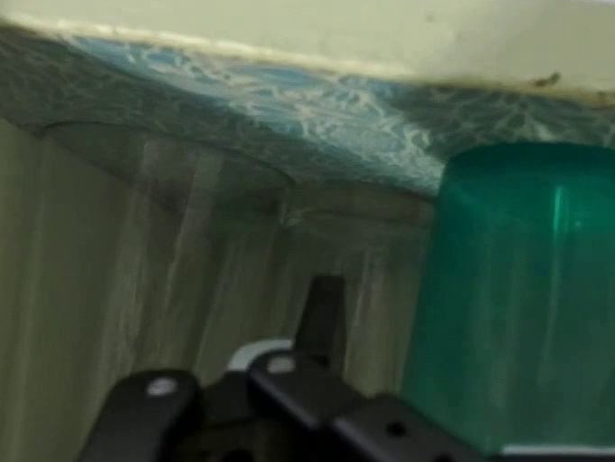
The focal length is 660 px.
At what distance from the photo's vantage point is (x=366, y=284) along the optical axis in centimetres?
24.2

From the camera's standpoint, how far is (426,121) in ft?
0.50

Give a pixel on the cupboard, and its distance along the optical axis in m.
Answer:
(354, 27), 0.132 m

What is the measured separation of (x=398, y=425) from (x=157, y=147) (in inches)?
5.91

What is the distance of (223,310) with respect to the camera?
250 mm

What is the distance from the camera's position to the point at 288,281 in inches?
9.72

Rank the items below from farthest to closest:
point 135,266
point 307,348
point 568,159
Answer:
point 135,266 > point 568,159 > point 307,348

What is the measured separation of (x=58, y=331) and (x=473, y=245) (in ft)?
0.51

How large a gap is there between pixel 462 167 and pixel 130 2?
86 mm

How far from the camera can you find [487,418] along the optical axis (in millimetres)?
146

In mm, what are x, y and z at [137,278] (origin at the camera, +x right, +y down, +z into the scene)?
(-56, 16, 230)

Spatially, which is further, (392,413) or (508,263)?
(508,263)

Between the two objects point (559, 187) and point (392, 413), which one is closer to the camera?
point (392, 413)

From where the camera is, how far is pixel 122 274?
22.8 cm

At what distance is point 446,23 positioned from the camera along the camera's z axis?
0.13m

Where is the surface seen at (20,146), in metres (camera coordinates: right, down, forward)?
(-0.093, -0.028, 0.233)

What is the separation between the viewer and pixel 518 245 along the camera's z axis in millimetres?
151

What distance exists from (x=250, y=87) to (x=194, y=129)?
1.89 inches

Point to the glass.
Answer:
(552, 289)
